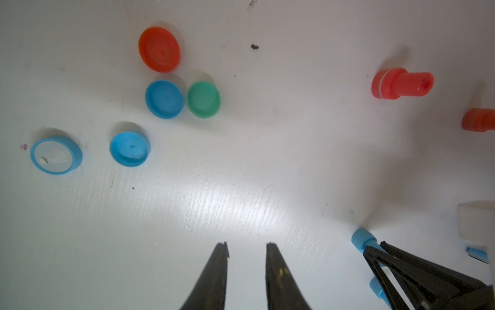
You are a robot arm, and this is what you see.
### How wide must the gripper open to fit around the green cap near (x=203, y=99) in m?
Somewhere near 0.026m.

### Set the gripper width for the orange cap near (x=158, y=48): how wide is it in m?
My estimate is 0.027m.

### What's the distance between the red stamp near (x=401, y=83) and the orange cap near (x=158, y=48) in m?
I get 0.200m.

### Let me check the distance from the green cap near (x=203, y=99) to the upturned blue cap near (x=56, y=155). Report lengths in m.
About 0.111m.

